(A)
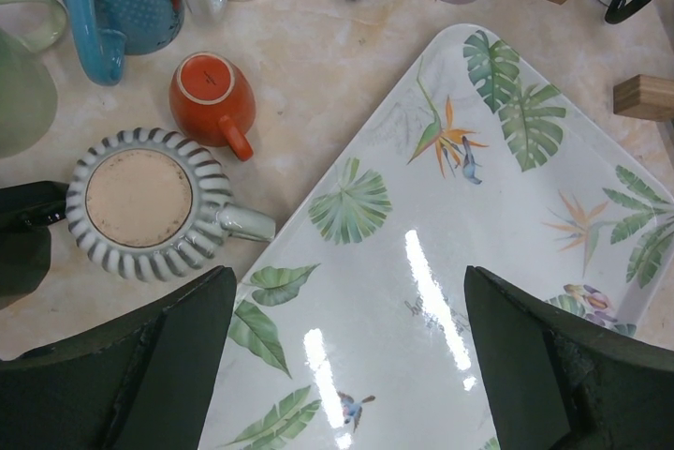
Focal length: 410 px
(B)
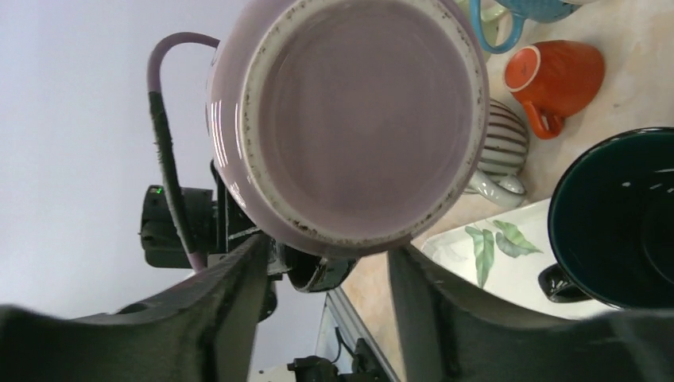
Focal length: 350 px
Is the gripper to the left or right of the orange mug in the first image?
right
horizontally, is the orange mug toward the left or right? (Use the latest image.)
right
